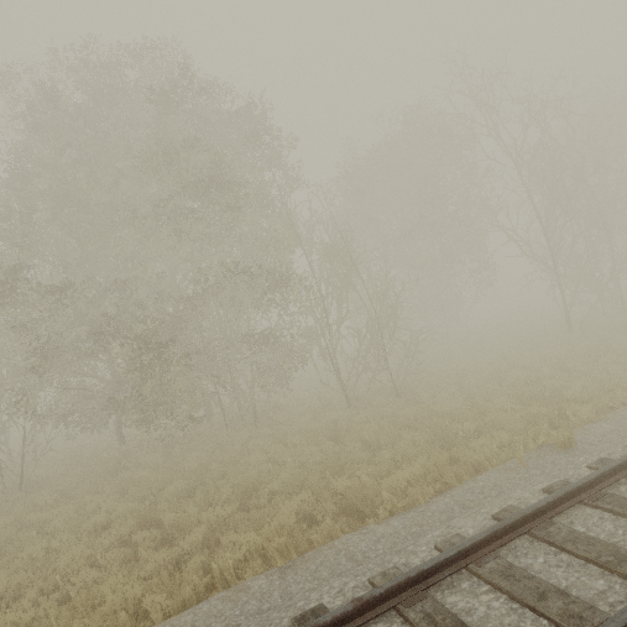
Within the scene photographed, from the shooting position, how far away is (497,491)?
651 centimetres

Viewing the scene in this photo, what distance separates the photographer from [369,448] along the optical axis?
11.2m

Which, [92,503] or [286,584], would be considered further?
[92,503]

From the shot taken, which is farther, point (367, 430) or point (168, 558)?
point (367, 430)

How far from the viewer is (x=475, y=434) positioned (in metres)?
10.2

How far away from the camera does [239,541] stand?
7.03 m

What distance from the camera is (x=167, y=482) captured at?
10765 millimetres

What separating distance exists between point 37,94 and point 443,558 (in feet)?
55.9

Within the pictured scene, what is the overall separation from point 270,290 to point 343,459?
6.73m

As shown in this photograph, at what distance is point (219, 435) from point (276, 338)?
14.7 feet

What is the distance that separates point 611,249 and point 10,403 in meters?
28.6

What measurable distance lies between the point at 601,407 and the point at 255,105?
1581 cm

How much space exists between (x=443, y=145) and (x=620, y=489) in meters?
27.3

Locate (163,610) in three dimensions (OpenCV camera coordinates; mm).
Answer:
(-2219, 4369, 5640)

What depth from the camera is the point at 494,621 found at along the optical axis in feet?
12.6

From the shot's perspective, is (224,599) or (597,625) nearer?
(597,625)

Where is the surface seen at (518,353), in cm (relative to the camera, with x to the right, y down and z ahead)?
(946, 185, 1916)

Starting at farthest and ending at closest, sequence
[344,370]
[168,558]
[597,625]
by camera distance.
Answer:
[344,370], [168,558], [597,625]

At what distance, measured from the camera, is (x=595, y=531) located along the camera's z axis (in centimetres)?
487

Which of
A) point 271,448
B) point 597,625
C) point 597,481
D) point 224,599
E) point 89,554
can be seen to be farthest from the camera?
point 271,448

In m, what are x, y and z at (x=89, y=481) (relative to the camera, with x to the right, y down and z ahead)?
(-7.44, 5.57, 12.53)

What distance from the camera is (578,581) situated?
414 centimetres

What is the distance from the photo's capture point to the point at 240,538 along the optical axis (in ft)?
21.9
